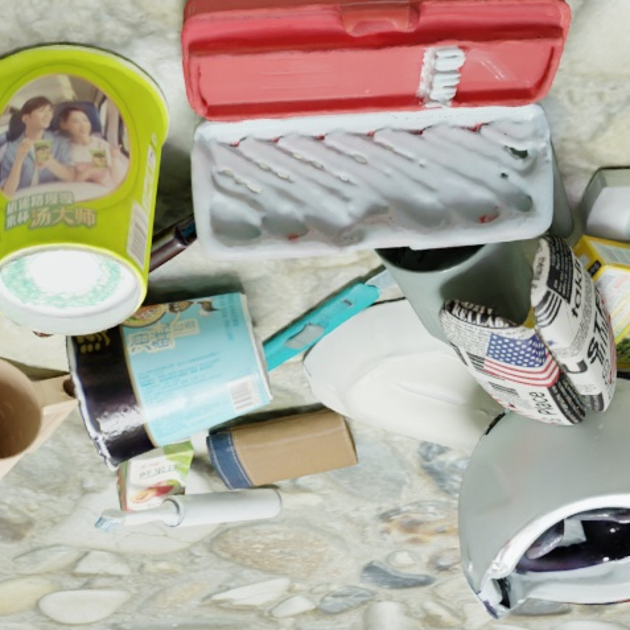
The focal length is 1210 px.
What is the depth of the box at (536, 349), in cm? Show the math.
Edges: (442, 306), (611, 401)
Physical span ≈ 11.8 cm
Apparent span = √((611 - 442)² + (401 - 306)²) = 194 px
Depth = focal length · physical span / apparent span = 1210 · 11.8 / 194 = 73.6 cm
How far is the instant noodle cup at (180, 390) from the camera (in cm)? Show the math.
Edges: (80, 415), (262, 347)
Physical span ≈ 13.2 cm
Apparent span = √((262 - 80)² + (415 - 347)²) = 194 px
Depth = focal length · physical span / apparent span = 1210 · 13.2 / 194 = 82.3 cm
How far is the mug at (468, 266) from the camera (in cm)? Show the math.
Edges: (402, 294), (572, 215)
Physical span ≈ 11.6 cm
Apparent span = √((572 - 402)² + (294 - 215)²) = 187 px
Depth = focal length · physical span / apparent span = 1210 · 11.6 / 187 = 75.1 cm
